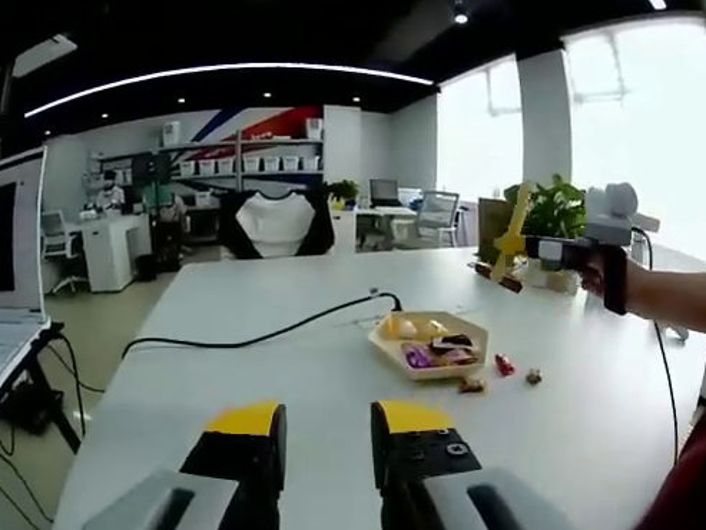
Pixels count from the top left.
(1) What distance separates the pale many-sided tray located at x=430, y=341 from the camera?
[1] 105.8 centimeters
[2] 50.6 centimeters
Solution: [2]
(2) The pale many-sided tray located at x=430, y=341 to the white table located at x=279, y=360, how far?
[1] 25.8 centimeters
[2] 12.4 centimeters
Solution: [1]
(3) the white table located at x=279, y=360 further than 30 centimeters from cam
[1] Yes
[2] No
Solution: [1]
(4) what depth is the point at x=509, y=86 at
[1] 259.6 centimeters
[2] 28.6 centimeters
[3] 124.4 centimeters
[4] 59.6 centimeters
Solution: [1]
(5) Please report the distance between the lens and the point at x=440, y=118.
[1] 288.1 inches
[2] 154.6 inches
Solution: [2]
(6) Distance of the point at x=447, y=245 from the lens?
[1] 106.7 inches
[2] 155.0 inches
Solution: [1]
